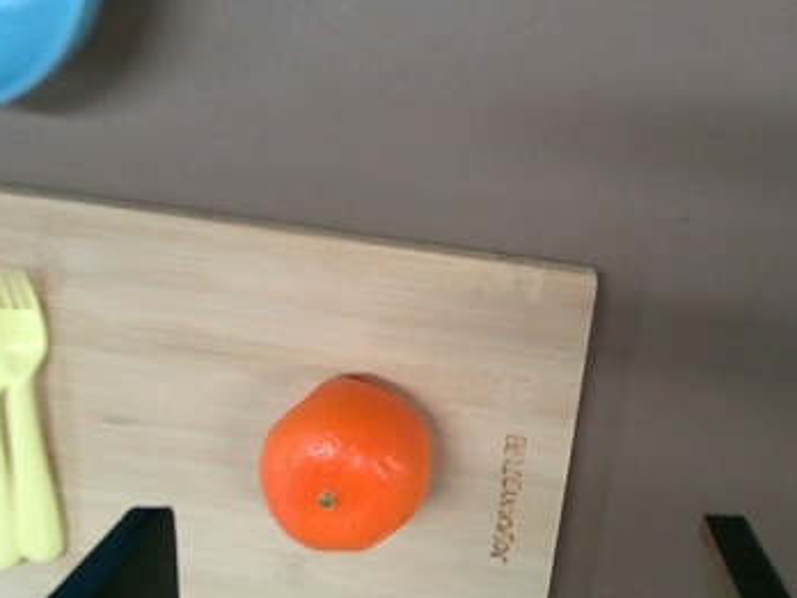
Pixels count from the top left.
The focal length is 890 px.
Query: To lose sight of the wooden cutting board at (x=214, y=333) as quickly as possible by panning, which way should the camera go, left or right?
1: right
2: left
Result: 1
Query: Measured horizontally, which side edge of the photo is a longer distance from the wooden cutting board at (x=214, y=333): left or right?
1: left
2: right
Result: 2
